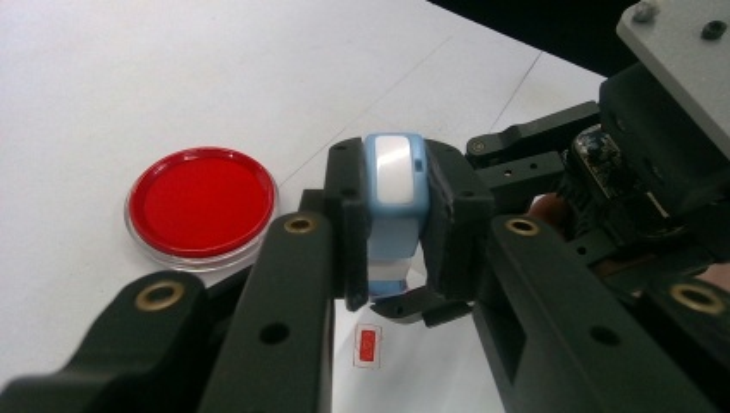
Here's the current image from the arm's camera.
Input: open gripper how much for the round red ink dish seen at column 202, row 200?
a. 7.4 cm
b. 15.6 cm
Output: a
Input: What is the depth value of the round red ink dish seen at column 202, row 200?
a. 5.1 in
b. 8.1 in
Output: b
